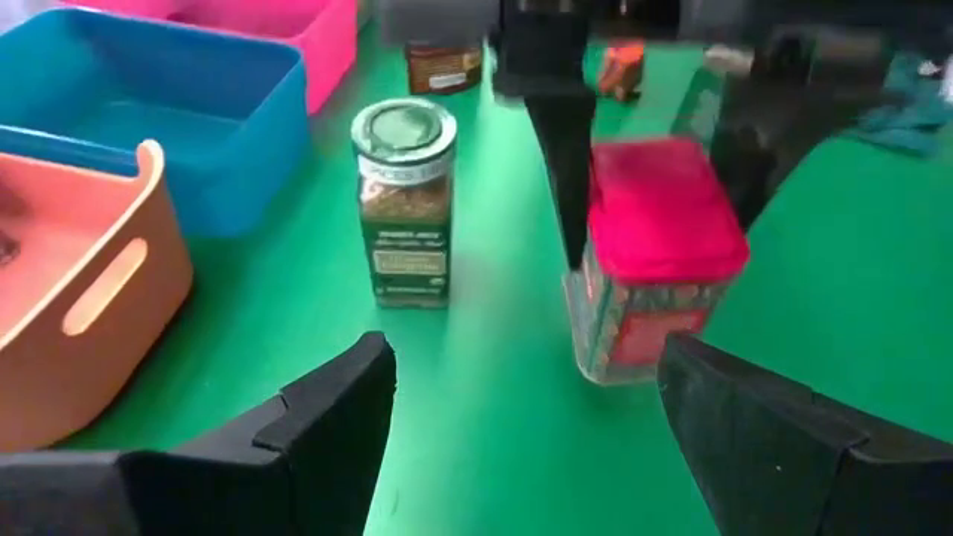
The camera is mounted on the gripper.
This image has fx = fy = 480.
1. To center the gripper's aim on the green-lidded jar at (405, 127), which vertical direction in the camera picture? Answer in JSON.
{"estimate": "up"}
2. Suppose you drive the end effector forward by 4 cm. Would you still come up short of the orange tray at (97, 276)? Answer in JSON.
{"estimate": true}
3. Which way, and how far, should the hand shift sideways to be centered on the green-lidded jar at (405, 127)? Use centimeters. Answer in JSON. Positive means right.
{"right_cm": -4.2}
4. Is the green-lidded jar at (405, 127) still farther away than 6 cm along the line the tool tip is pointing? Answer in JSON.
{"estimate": true}
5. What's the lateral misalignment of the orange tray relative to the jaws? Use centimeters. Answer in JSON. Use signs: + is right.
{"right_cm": -16.3}
